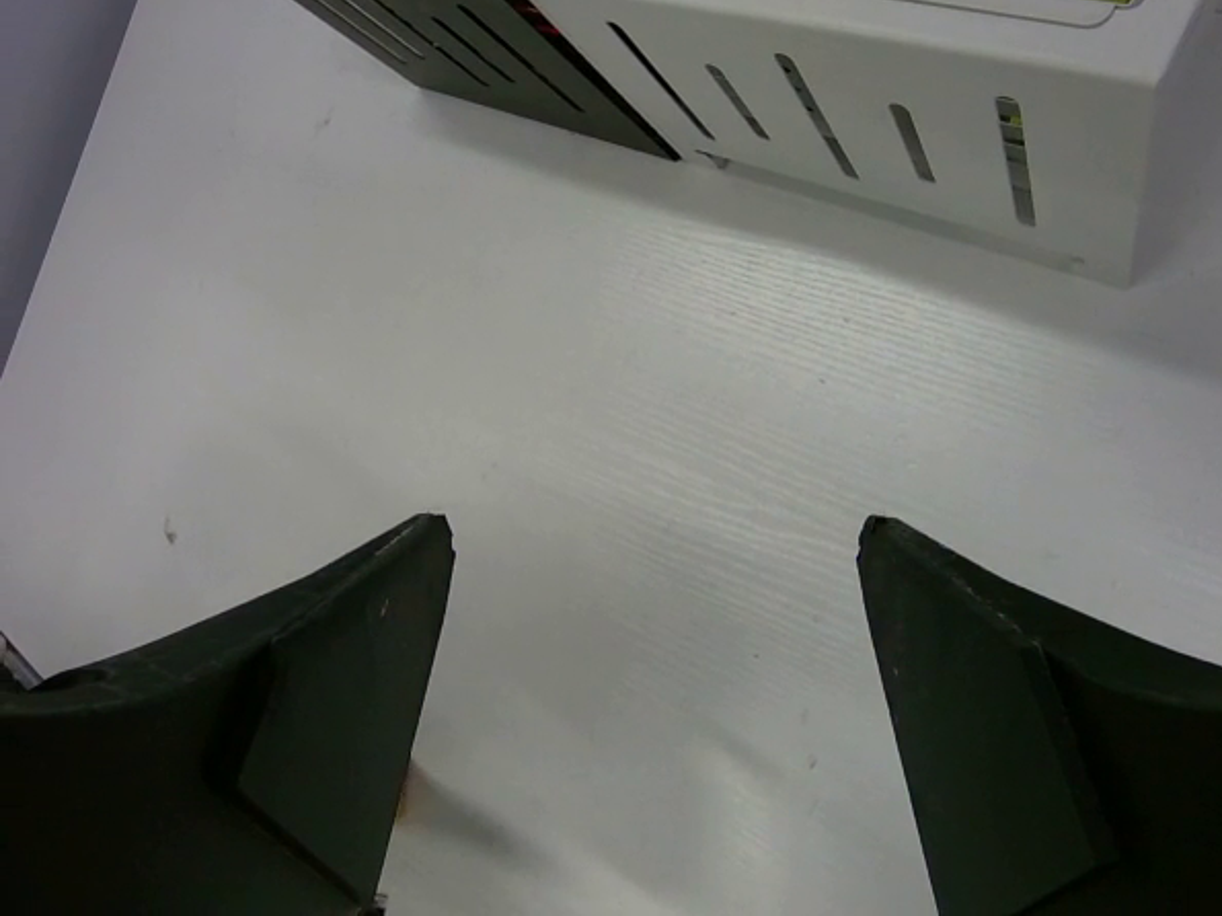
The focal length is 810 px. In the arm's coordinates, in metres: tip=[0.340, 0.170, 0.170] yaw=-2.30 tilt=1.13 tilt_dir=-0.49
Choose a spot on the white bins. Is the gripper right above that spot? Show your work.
White bins: at (904, 105)
Spot straight below the gripper: (871, 562)
Gap right in the picture ≈ 0.041 m
Gap up in the picture ≈ 0.117 m
Picture right, in the arm's axes = (cos(yaw), sin(yaw)) = (cos(-2.30), sin(-2.30)) = (-0.666, -0.746)
Picture up, in the arm's axes = (-sin(yaw), cos(yaw)) = (0.746, -0.666)
Move = gap right × picture right + gap up × picture up = 0.041 × (-0.666, -0.746) + 0.117 × (0.746, -0.666) = (0.060, -0.109) m
Goal = tip + move = (0.340, 0.170) + (0.060, -0.109) = (0.400, 0.061) m
Length of the move = √(0.060² + (-0.109)²) = 0.124 m
Lined up (within 0.02 m)? 0.124 ≥ 0.02, so no
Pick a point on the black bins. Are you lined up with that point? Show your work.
Black bins: at (442, 25)
Spot straight below the gripper: (871, 562)
Gap right in the picture ≈ -0.131 m
Gap up in the picture ≈ 0.210 m
Picture right, in the arm's axes = (cos(yaw), sin(yaw)) = (cos(-2.30), sin(-2.30)) = (-0.666, -0.746)
Picture up, in the arm's axes = (-sin(yaw), cos(yaw)) = (0.746, -0.666)
Move = gap right × picture right + gap up × picture up = -0.131 × (-0.666, -0.746) + 0.210 × (0.746, -0.666) = (0.244, -0.042) m
Goal = tip + move = (0.340, 0.170) + (0.244, -0.042) = (0.584, 0.128) m
Length of the move = √(0.244² + (-0.042)²) = 0.248 m
Lined up (within 0.02 m)? 0.248 ≥ 0.02, so no
